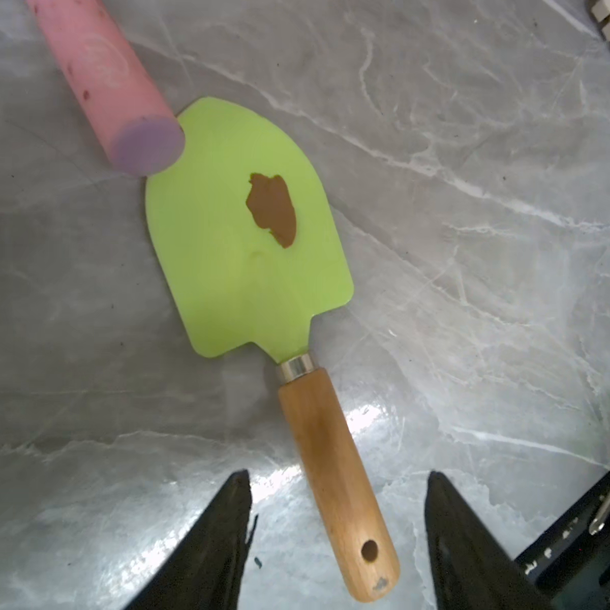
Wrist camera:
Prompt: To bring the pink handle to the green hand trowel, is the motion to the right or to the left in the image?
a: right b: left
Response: a

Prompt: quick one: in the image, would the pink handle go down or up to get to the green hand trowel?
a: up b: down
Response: b

